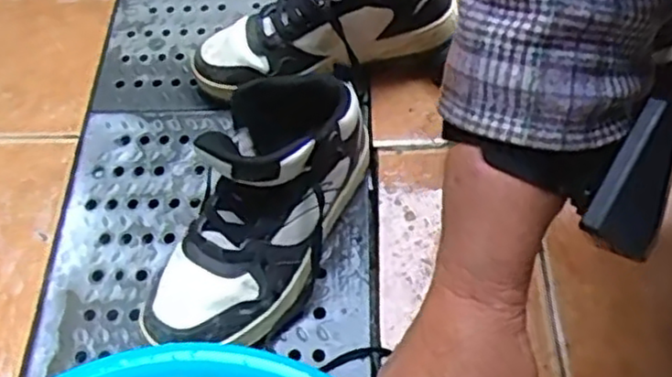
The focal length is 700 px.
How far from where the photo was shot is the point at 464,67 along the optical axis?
12.38 inches

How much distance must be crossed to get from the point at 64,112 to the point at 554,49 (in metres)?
0.538

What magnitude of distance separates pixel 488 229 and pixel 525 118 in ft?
0.170

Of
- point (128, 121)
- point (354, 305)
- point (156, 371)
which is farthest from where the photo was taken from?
point (128, 121)

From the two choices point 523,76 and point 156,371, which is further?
point 156,371

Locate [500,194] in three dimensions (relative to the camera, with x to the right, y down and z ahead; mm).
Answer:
(73, 3, 310)

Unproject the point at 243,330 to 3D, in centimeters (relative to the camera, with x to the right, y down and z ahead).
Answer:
(-7.3, 11.2, 55.3)

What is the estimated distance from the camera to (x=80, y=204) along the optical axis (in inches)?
25.01

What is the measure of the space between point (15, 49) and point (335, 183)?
375mm

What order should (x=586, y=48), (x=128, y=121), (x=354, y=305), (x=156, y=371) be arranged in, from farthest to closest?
(x=128, y=121), (x=354, y=305), (x=156, y=371), (x=586, y=48)

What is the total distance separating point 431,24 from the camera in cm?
65.0

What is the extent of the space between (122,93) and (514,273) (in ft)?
1.619

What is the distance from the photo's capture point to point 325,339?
585 mm

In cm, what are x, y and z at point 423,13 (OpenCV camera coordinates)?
(7.9, -15.9, 63.5)

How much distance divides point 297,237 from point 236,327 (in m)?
0.085

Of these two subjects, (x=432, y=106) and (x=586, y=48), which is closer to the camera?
(x=586, y=48)

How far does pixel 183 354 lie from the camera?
442 millimetres

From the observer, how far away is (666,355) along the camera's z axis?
558 mm

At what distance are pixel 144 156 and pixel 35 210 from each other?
0.107 metres

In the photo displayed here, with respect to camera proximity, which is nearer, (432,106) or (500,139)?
(500,139)

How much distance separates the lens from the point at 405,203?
63.2cm

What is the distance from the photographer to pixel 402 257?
2.018 feet

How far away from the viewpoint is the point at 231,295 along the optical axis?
21.34 inches
